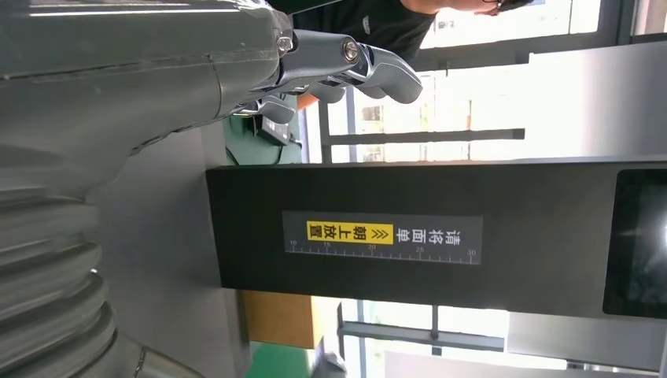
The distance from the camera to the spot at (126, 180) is 29.2 centimetres.
